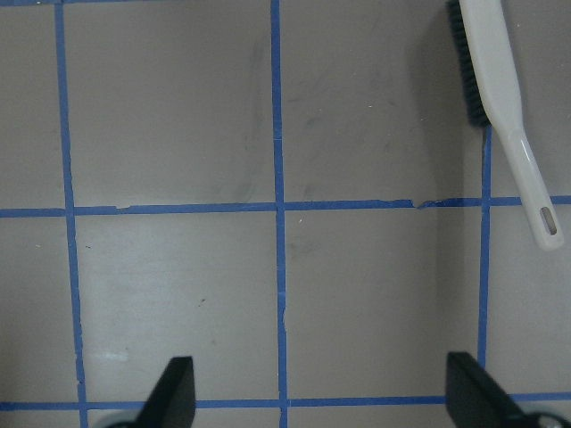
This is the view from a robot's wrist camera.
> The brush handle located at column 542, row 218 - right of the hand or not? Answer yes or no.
Yes.
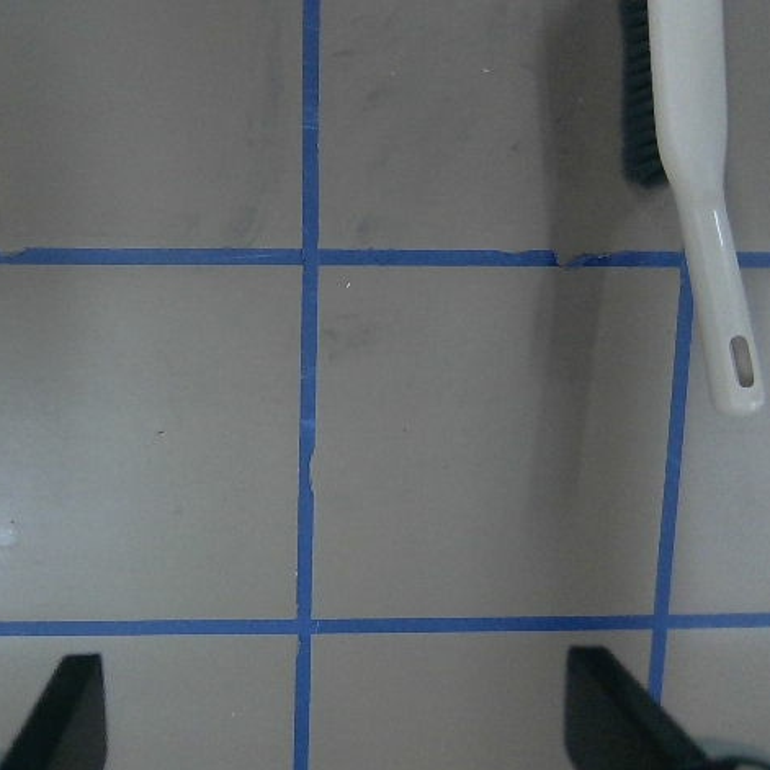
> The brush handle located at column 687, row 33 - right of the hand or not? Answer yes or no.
Yes.
